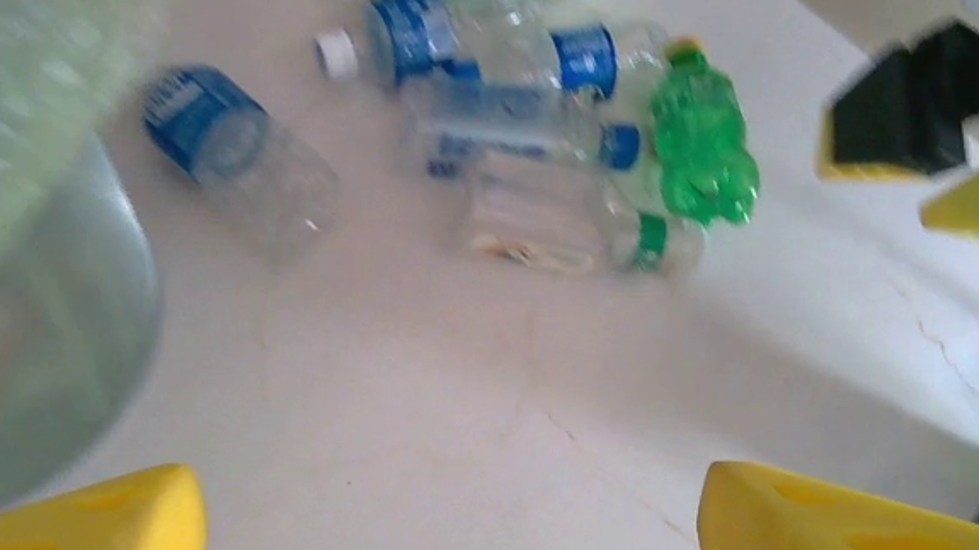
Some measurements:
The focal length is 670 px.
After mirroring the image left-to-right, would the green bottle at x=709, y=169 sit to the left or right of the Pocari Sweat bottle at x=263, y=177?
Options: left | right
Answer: left
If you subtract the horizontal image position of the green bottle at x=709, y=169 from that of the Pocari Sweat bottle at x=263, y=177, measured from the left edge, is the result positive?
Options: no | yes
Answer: no
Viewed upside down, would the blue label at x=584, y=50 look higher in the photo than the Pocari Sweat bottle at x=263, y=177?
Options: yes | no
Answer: no
